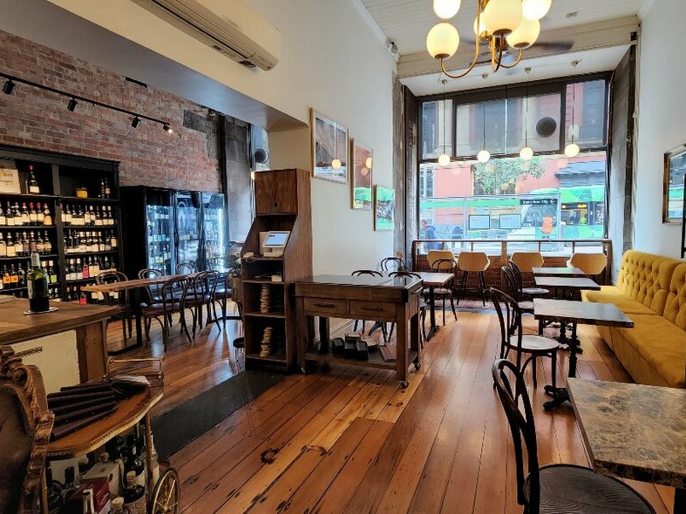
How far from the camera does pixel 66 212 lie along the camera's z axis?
5.43 metres

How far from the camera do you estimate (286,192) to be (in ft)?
12.5

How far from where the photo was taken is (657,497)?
6.50 ft

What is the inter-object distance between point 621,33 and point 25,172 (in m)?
8.62

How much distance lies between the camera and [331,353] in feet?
12.4

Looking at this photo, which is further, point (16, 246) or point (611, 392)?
point (16, 246)

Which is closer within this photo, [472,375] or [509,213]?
[472,375]

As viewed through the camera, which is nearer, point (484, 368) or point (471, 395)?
point (471, 395)

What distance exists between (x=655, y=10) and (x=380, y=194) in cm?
439

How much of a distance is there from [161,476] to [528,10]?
12.3 feet

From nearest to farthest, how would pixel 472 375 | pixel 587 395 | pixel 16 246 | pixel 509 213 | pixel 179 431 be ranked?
pixel 587 395 < pixel 179 431 < pixel 472 375 < pixel 16 246 < pixel 509 213

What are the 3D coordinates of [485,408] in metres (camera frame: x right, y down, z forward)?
(1.10, 1.16, 2.98)

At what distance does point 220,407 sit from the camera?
3.09 m

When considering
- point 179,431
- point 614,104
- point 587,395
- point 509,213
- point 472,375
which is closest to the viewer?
point 587,395

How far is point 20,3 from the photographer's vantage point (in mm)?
1975

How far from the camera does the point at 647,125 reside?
17.7ft

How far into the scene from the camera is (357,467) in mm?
2300

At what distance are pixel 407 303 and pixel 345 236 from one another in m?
1.84

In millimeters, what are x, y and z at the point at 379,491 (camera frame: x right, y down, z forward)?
(197, 1253, 2084)

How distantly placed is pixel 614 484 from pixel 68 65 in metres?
7.18

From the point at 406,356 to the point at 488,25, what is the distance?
2638 millimetres

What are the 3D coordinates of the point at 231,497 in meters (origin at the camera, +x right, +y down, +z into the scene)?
(-0.58, 1.26, 2.07)

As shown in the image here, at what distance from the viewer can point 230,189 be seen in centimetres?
837
